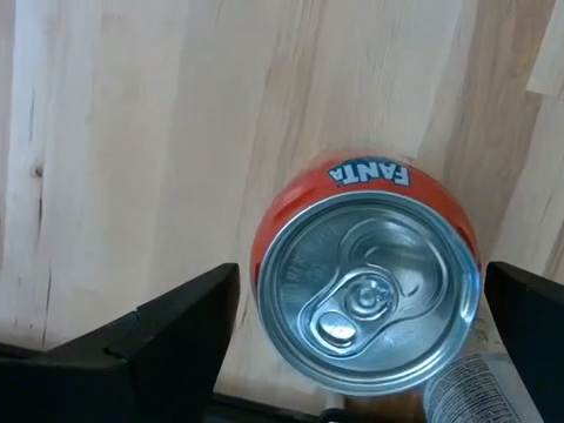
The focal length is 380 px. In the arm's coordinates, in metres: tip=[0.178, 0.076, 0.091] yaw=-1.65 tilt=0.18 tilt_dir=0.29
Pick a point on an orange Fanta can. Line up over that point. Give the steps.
Orange Fanta can: at (363, 293)
Spot straight below the gripper: (366, 281)
Gap right in the image ~ -0.001 m
Gap up in the image ~ 0.004 m
Image right, in the arm's axes = (cos(yaw), sin(yaw)) = (cos(-1.65), sin(-1.65)) = (-0.079, -0.997)
Image up, in the arm's axes = (-sin(yaw), cos(yaw)) = (0.997, -0.079)
Move = gap right * image right + gap up * image up = -0.001 * (-0.079, -0.997) + 0.004 * (0.997, -0.079) = (0.004, 0.001) m
Target = tip + move = (0.178, 0.076) + (0.004, 0.001) = (0.182, 0.077) m
Distance to move = sqrt(0.004**2 + 0.001**2) = 0.004 m
Lined up before moving (within 0.02 m)? 0.004 < 0.02, so yes
